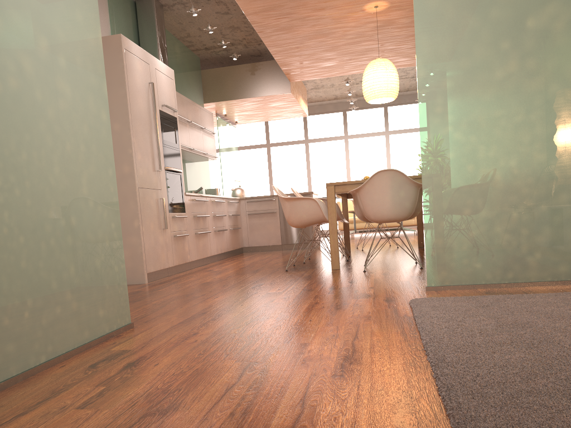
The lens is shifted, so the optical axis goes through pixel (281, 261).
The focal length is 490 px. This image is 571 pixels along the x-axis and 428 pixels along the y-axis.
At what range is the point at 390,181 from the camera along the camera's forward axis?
4.13 m

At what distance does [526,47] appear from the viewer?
2.84 m

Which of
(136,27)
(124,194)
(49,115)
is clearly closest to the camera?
(49,115)

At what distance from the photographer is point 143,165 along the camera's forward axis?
472 centimetres

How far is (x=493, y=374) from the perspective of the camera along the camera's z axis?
1.44 metres

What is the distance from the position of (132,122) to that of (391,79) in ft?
9.23

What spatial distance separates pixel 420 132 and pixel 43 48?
6.77ft

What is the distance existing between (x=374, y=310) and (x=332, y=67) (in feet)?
19.8

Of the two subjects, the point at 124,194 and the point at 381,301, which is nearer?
the point at 381,301

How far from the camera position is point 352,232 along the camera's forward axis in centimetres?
1000

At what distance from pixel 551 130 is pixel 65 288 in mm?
2740

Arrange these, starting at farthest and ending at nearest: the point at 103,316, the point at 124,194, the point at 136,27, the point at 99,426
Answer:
the point at 136,27, the point at 124,194, the point at 103,316, the point at 99,426

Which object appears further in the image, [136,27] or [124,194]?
[136,27]

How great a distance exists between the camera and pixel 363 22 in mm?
5941

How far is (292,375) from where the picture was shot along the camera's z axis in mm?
1625

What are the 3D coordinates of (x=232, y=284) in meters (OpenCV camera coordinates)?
(-0.41, 0.19, 4.10)

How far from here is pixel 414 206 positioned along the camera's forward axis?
168 inches

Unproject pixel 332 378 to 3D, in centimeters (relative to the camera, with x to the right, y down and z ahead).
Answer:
(16, 37, 157)

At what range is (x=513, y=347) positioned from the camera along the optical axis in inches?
66.8

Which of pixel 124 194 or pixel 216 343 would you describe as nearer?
pixel 216 343

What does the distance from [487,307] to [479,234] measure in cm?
76

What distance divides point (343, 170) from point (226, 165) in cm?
387

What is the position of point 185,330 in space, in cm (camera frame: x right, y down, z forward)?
(-48, 34, 244)
